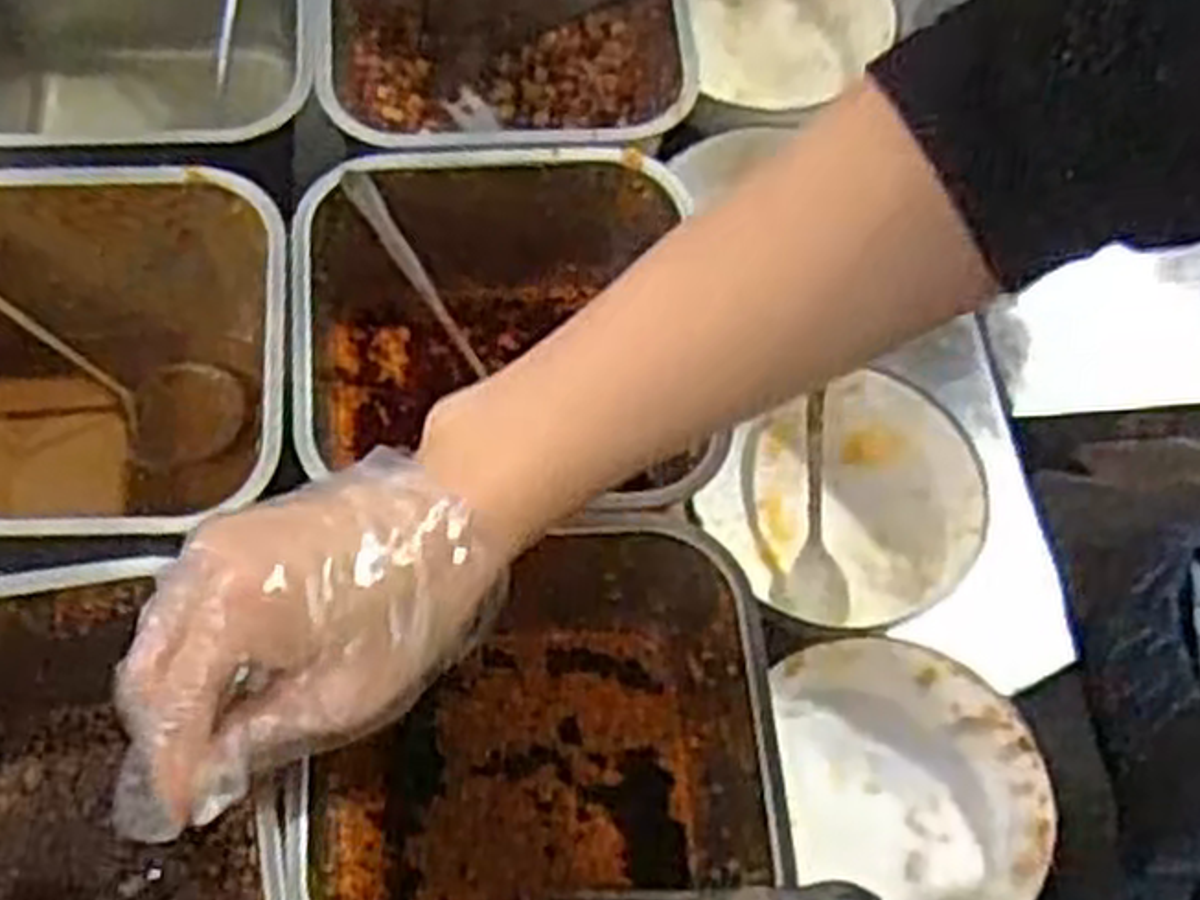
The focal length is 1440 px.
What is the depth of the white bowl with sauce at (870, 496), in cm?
59.6
